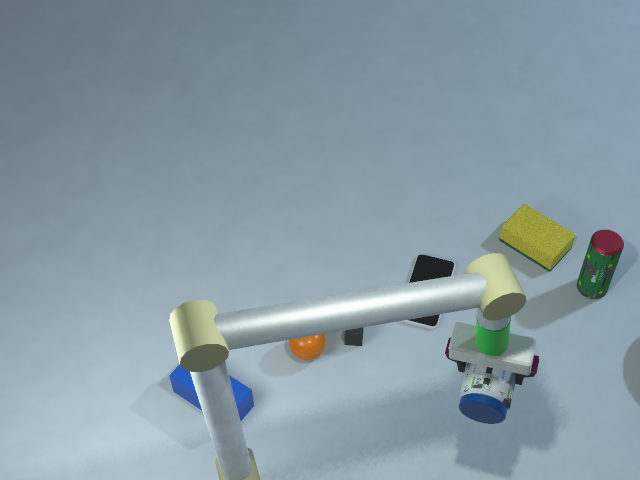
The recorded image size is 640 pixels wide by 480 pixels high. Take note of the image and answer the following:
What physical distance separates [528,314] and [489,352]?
0.434 meters

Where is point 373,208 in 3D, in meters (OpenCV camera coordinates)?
(0.099, -0.058, 1.853)

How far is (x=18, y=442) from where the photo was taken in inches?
62.16

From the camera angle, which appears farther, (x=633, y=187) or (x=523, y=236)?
(x=633, y=187)

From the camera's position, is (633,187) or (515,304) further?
(633,187)

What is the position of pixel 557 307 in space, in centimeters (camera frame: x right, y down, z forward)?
(40.5, 11.5, 171.3)

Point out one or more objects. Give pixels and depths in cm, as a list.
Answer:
- sponge [536,237]: 175.4 cm

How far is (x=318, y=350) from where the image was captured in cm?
162.6

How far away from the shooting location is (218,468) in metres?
1.411

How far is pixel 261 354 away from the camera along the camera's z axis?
65.65 inches

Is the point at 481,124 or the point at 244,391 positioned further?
the point at 481,124

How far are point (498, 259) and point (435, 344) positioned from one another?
1.660ft

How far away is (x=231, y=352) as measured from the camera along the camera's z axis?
1671 mm

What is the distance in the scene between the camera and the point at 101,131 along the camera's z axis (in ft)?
6.515

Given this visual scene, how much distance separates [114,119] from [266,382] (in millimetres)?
682

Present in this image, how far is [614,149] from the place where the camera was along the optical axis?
193.0 centimetres

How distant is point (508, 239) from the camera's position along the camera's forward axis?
1779 mm

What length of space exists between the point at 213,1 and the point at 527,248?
93.1cm
